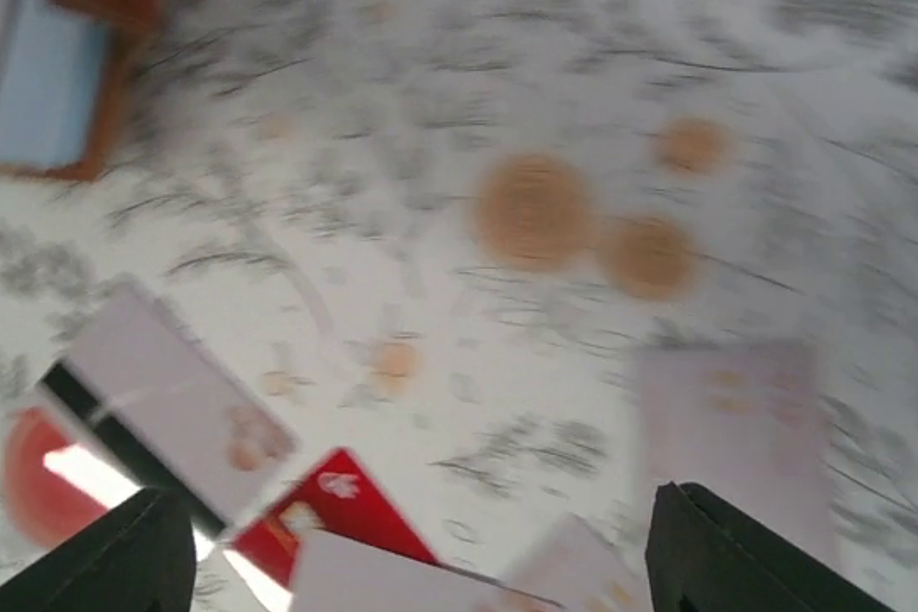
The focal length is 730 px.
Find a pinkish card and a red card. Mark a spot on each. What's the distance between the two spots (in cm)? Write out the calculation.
Pinkish card: at (731, 396), depth: about 22.2 cm
Red card: at (338, 502), depth: about 23.8 cm
Gap across the image: about 12.8 cm
Depth gap = 23.8 - 22.2 = 1.6 cm
Total distance = sqrt(gap across the image^2 + depth gap^2) = sqrt(12.8^2 + 1.6^2) = 12.9 cm
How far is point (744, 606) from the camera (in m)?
0.071
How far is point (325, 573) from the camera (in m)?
0.235
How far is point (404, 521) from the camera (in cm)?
23.4
